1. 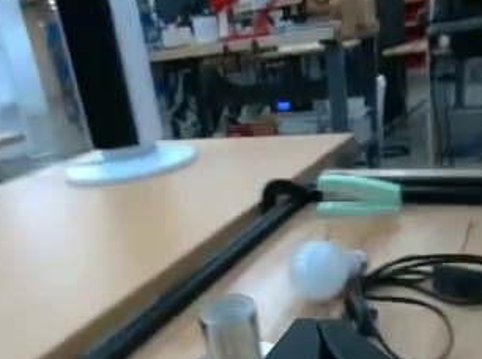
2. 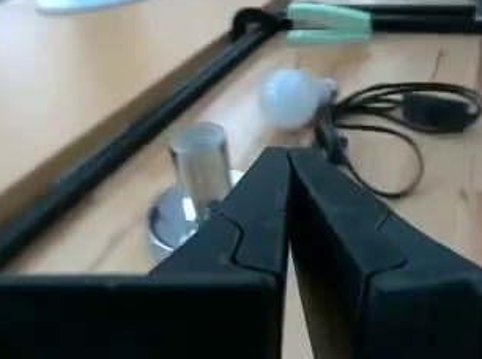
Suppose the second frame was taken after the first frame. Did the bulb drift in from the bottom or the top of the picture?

the bottom

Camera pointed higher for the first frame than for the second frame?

yes

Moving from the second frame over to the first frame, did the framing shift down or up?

up

